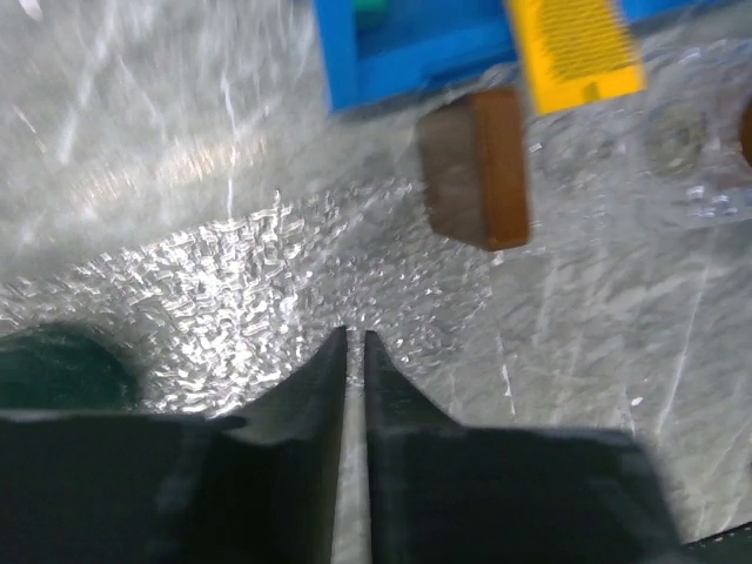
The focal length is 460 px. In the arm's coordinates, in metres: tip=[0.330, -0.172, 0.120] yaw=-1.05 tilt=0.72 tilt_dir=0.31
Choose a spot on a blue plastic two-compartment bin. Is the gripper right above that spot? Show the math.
Blue plastic two-compartment bin: at (427, 46)
Where the gripper would land: (330, 282)
Gap right in the image ≈ 0.035 m
Gap up in the image ≈ 0.105 m
Image right, in the arm's axes = (cos(yaw), sin(yaw)) = (cos(-1.05), sin(-1.05)) = (0.498, -0.867)
Image up, in the arm's axes = (-sin(yaw), cos(yaw)) = (0.867, 0.498)
Move = gap right · image right + gap up · image up = 0.035 · (0.498, -0.867) + 0.105 · (0.867, 0.498) = (0.108, 0.022) m
New position = tip + move = (0.330, -0.172) + (0.108, 0.022) = (0.438, -0.150) m
Distance to move = √(0.108² + 0.022²) = 0.110 m
Lined up (within 0.02 m)? 0.110 ≥ 0.02, so no
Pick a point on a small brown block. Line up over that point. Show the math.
Small brown block: at (471, 140)
Where the gripper would land: (330, 282)
Gap right in the image ≈ 0.048 m
Gap up in the image ≈ 0.067 m
Image right, in the arm's axes = (cos(yaw), sin(yaw)) = (cos(-1.05), sin(-1.05)) = (0.498, -0.867)
Image up, in the arm's axes = (-sin(yaw), cos(yaw)) = (0.867, 0.498)
Move = gap right · image right + gap up · image up = 0.048 · (0.498, -0.867) + 0.067 · (0.867, 0.498) = (0.082, -0.008) m
New position = tip + move = (0.330, -0.172) + (0.082, -0.008) = (0.412, -0.180) m
Distance to move = √(0.082² + (-0.008)²) = 0.082 m
Already lined up (within 0.02 m)? 0.082 ≥ 0.02, so no
